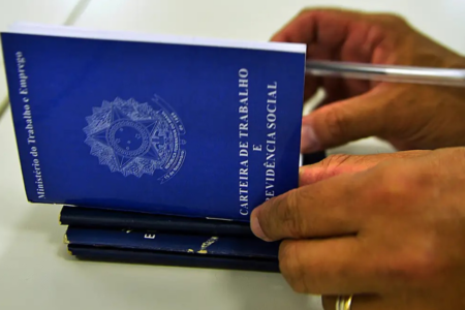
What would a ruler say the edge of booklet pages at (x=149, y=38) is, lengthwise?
0.126 meters end to end.
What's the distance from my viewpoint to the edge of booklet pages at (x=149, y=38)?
Close to 0.312 meters.
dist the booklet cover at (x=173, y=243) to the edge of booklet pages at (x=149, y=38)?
Straight line: 0.104 meters.
